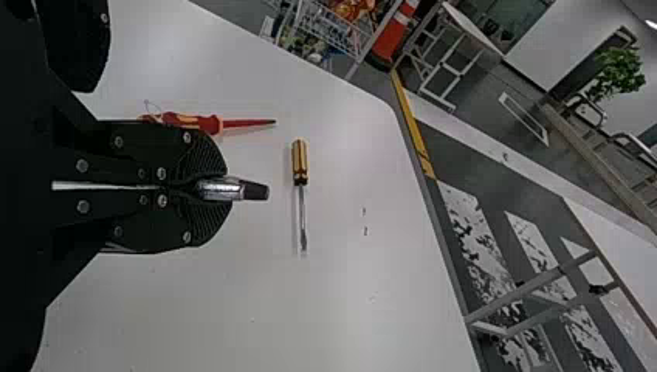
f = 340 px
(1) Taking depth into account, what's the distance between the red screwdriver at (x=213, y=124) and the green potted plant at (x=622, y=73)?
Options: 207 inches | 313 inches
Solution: 313 inches
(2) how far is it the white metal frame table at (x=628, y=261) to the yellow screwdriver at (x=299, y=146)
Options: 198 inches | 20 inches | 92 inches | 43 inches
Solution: 43 inches
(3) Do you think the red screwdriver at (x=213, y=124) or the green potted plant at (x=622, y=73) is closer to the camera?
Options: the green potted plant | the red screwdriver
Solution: the red screwdriver
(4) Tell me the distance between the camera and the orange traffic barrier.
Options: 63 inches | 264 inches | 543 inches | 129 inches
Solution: 129 inches
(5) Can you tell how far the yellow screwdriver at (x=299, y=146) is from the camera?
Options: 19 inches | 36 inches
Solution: 19 inches
